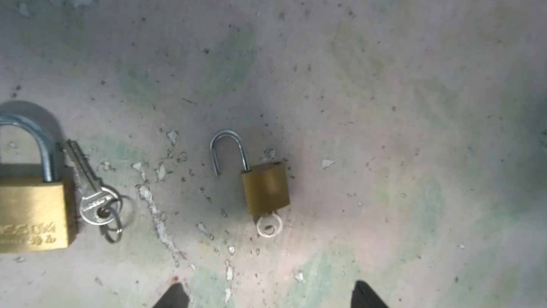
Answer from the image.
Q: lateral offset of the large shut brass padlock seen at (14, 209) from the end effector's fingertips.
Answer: left by 96 millimetres
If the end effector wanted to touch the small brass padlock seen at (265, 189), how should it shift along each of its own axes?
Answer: right by 1 millimetre; up by 18 millimetres; forward by 36 millimetres
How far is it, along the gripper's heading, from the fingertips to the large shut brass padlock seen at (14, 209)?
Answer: 18 millimetres
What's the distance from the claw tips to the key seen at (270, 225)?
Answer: 42 millimetres
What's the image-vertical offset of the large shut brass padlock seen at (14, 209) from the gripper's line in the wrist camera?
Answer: up by 24 millimetres
